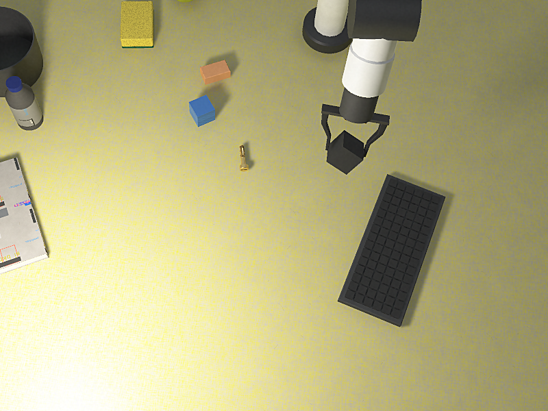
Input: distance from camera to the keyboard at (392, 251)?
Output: The camera is 147 centimeters from the keyboard at (392, 251).
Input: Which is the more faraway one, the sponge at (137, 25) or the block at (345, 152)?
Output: The sponge is further away.
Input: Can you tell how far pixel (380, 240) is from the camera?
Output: The depth is 148 centimeters.
